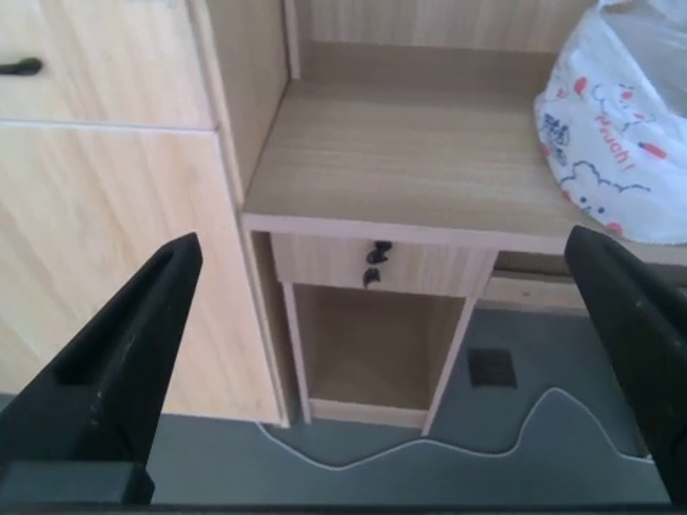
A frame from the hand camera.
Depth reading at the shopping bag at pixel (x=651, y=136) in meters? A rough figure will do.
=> Its depth is about 0.45 meters.
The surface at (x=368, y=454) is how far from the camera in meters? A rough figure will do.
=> That's 0.94 meters.
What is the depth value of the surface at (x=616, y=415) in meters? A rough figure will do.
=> Roughly 0.99 meters from the viewpoint.
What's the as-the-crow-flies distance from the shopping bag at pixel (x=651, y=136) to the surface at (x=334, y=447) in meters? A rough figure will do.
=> approx 0.77 meters
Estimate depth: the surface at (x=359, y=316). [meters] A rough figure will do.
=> Approximately 1.01 meters.
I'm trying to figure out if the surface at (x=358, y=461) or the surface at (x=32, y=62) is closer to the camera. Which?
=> That would be the surface at (x=32, y=62).
